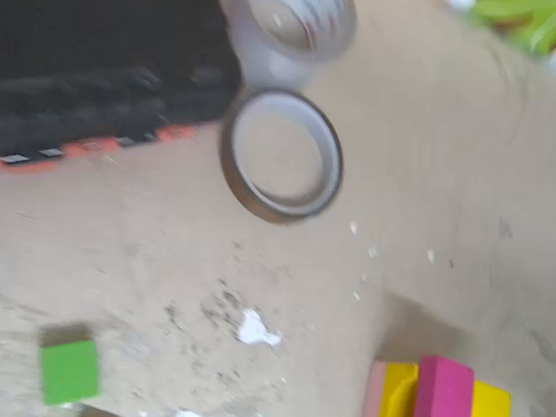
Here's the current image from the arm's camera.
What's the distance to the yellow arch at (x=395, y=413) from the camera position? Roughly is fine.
Its depth is about 33 centimeters.
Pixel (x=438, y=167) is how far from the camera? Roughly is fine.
The depth is 45 centimeters.
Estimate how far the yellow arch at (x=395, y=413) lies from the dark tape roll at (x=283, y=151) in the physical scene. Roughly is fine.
Close to 18 centimeters.
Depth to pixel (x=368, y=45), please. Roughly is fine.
Pixel (x=368, y=45) sits about 45 centimeters away.
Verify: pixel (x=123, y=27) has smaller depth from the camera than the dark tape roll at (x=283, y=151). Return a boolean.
true
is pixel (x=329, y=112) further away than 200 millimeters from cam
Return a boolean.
true
